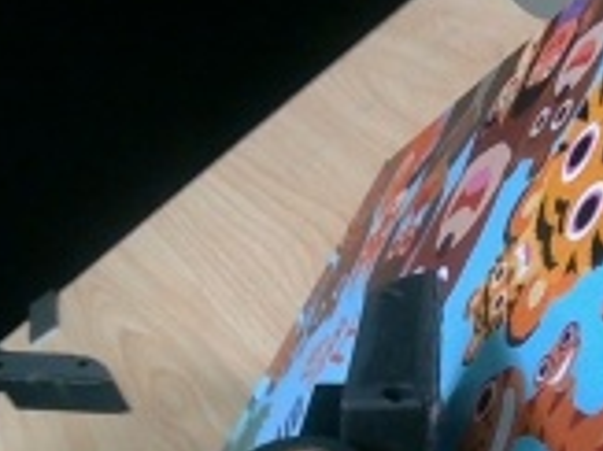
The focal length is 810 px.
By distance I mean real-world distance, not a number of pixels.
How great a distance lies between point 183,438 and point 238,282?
10.4 centimetres

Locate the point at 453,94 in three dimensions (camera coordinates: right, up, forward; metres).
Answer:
(0.093, 0.079, 0.487)

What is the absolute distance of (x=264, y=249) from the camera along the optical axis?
47.4 centimetres

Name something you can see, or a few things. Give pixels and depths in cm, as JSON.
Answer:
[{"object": "table", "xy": [257, 212], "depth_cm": 51.2}]

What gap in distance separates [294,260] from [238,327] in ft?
0.160

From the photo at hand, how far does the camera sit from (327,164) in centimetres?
50.8

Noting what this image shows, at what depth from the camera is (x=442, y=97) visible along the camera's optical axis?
19.28 inches

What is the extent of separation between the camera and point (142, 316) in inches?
19.50

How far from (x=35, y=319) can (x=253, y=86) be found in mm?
372

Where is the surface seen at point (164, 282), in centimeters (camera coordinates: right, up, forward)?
(-8.1, -3.6, 51.0)

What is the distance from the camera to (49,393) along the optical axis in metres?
0.269

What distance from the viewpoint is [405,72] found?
1.774 feet

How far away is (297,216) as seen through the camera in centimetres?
48.1

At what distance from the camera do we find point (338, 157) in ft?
1.658

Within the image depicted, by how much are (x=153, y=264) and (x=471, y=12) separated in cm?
27.0
